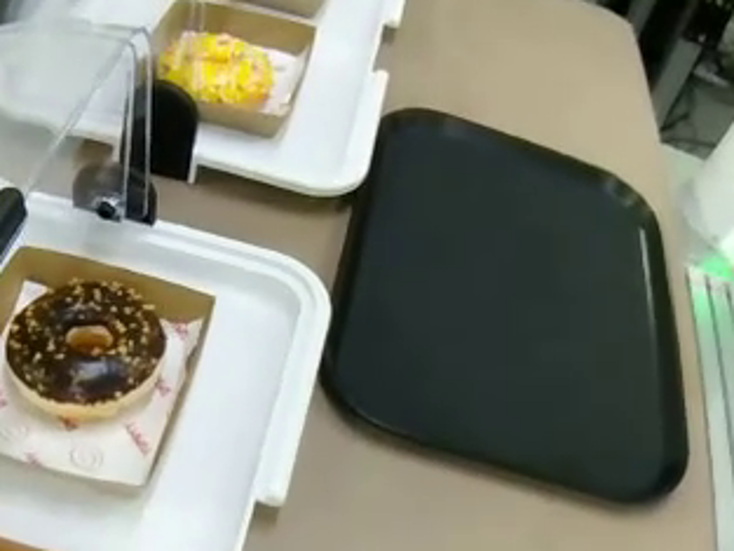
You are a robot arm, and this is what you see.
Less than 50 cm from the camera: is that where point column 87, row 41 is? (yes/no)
yes
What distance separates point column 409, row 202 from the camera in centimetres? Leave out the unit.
67.5
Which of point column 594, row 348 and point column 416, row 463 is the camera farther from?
point column 594, row 348
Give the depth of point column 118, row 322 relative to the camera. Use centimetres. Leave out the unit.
47.8
